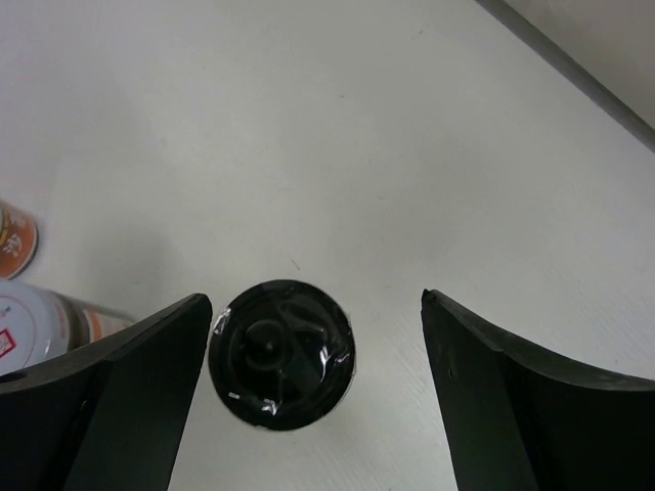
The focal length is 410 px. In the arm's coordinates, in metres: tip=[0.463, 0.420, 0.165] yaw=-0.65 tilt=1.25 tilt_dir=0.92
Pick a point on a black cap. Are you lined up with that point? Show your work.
Black cap: at (280, 355)
Spot straight below the gripper: (317, 311)
Error right in the picture ≈ -0.014 m
Error up in the picture ≈ -0.018 m
Picture right, in the arm's axes = (cos(yaw), sin(yaw)) = (cos(-0.65), sin(-0.65)) = (0.796, -0.605)
Picture up, in the arm's axes = (-sin(yaw), cos(yaw)) = (0.605, 0.796)
Move = error right * picture right + error up * picture up = -0.014 * (0.796, -0.605) + (-0.018) * (0.605, 0.796) = (-0.022, -0.006) m
Goal = tip + move = (0.463, 0.420) + (-0.022, -0.006) = (0.441, 0.414) m
Distance to move = sqrt((-0.022)^2 + (-0.006)^2) = 0.023 m
Lined up (within 0.02 m)? 0.023 >= 0.02, so no
